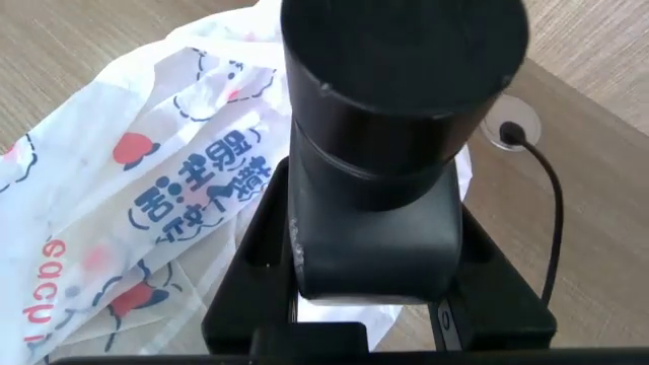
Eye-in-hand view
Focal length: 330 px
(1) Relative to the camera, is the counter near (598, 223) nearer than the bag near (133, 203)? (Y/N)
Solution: N.
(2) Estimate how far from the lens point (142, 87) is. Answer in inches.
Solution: 9.1 in.
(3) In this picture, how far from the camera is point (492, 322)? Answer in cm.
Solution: 6.8 cm.
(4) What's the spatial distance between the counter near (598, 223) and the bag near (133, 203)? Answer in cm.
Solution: 35.8 cm.
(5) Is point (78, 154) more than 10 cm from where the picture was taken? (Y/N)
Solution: Y.
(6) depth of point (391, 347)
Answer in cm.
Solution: 22.7 cm.
